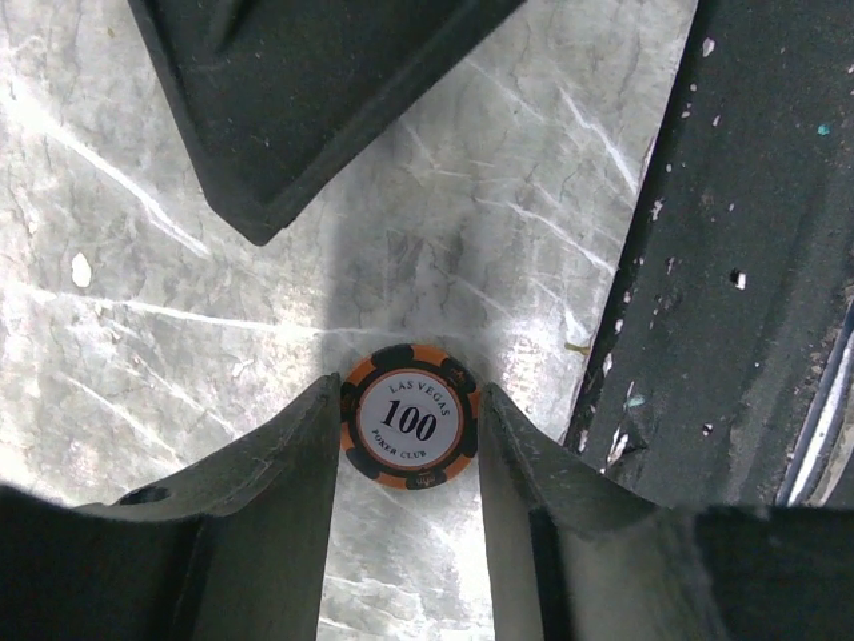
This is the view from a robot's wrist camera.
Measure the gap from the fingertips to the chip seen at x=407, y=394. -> 2 millimetres.
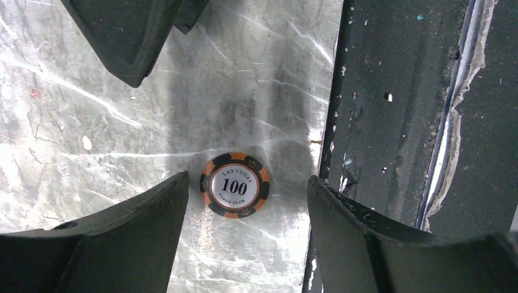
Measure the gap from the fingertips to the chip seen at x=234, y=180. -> 8 millimetres.
